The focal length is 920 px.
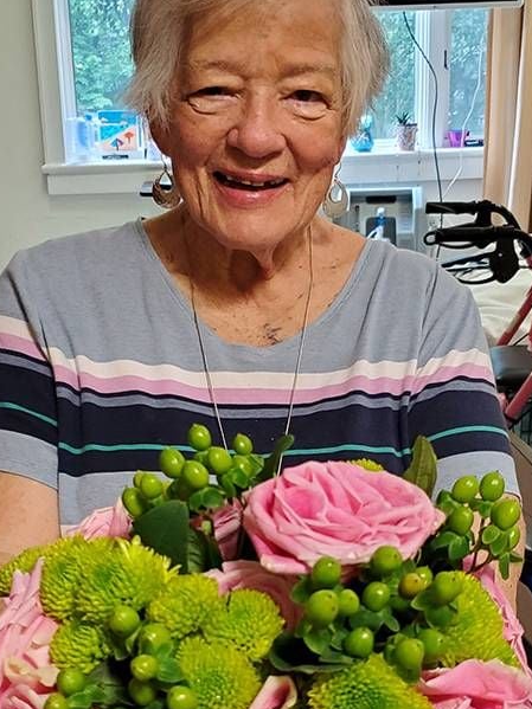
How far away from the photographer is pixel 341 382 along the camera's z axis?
42.4 inches

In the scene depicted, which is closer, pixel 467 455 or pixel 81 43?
pixel 467 455

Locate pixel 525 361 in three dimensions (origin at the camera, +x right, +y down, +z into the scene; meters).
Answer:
(0.59, 0.02, 2.11)

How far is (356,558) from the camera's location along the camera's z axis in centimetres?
41

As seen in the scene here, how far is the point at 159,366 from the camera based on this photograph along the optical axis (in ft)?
3.52

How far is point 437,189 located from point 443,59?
22.6 inches

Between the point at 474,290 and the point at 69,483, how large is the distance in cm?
206

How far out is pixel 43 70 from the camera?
3.71 m

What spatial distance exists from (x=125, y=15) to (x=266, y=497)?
383 cm

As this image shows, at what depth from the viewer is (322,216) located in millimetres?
1267

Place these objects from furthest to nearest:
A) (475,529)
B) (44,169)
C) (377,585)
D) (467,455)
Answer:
(44,169) > (467,455) > (475,529) > (377,585)

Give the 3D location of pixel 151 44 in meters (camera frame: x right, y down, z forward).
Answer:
(-0.13, -0.35, 1.03)

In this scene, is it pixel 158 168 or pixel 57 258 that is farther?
pixel 158 168

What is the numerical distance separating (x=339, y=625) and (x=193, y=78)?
2.45ft

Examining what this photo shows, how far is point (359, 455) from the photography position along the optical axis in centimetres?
105

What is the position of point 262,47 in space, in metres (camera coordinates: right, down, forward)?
(0.00, -0.33, 0.98)

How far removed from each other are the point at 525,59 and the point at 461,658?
3.61m

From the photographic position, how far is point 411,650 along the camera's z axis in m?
0.40

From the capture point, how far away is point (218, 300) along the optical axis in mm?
1123

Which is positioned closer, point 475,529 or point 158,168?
point 475,529

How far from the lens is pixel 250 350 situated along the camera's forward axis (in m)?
1.09

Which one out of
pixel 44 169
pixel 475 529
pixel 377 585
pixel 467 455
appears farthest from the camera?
pixel 44 169

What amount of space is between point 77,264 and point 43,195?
2.90m
